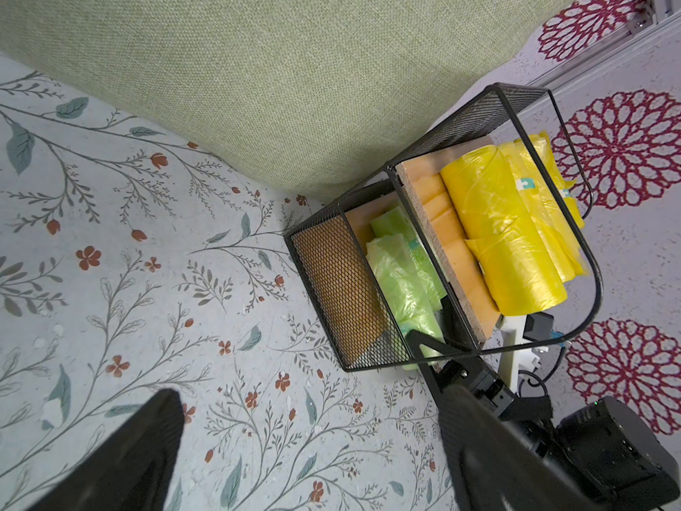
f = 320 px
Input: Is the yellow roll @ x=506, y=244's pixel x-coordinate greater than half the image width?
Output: yes
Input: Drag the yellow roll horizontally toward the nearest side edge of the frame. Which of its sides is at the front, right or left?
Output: right
